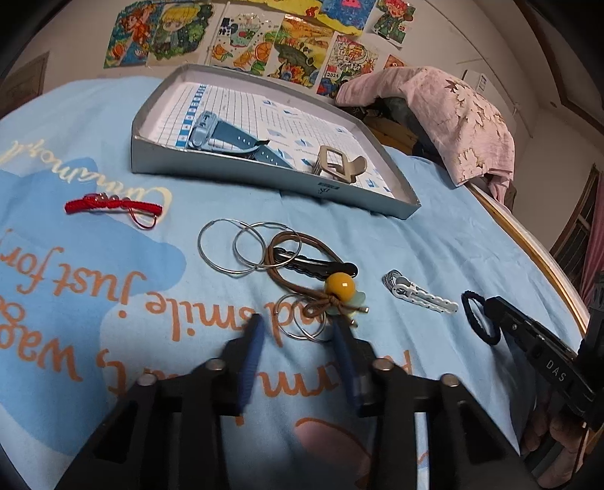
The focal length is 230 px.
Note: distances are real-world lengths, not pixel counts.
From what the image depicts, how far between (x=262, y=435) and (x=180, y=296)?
0.073m

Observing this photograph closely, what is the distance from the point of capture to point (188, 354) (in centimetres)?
8.2

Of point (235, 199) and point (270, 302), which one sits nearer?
point (270, 302)

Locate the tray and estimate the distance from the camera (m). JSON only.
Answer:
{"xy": [264, 177], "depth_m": 0.189}

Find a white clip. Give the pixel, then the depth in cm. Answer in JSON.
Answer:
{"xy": [423, 296], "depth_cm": 15.5}

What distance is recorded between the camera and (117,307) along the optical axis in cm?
7.9

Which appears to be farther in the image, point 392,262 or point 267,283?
point 392,262

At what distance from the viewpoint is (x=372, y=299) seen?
0.143 m

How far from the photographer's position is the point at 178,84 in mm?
228

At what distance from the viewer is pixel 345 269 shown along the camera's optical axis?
14.8cm

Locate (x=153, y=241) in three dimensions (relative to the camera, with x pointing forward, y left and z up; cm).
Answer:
(11.7, 8.4, 1.3)

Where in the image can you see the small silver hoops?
[304,320]

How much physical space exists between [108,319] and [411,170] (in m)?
0.511

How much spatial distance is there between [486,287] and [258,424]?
0.253 meters

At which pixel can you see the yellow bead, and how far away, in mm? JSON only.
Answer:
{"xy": [341, 285], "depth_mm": 122}

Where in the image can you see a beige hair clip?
(336,162)

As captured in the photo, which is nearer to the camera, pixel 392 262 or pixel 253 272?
pixel 253 272

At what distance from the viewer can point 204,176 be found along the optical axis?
173 millimetres

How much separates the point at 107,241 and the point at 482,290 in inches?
12.53

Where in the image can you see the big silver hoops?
[223, 247]

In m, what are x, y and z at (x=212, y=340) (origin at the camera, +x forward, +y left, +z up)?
(0.091, 0.037, -0.033)

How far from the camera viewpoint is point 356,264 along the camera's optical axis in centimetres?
16.8

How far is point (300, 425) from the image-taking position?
0.236 ft
